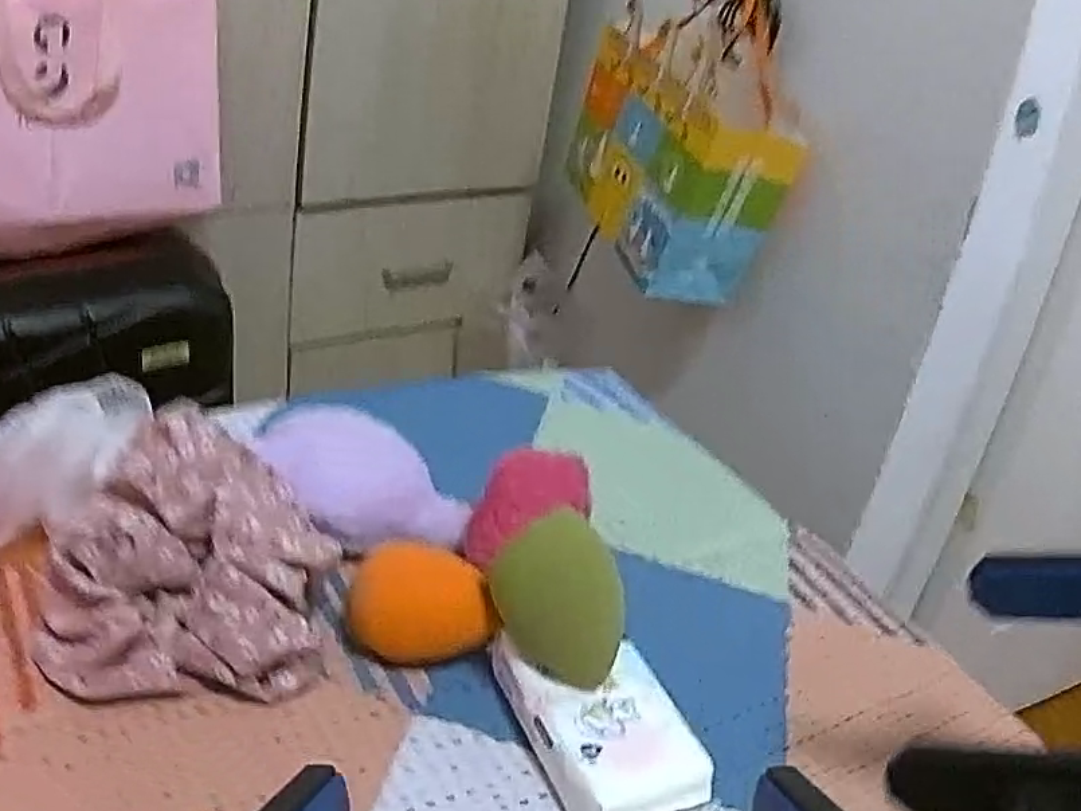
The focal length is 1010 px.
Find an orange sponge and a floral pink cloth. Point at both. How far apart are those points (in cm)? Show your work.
Orange sponge: at (420, 604), depth ~ 32.5 cm
Floral pink cloth: at (181, 580), depth ~ 31.2 cm
Gap in the image plane ~ 7.8 cm
Depth gap = 32.5 - 31.2 = 1.3 cm
Straight-line distance = sqrt(gap in the image plane**2 + depth gap**2) = sqrt(7.8**2 + 1.3**2) = 7.9 cm
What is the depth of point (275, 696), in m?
0.316
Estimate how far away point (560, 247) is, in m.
1.301
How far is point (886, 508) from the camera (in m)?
0.942
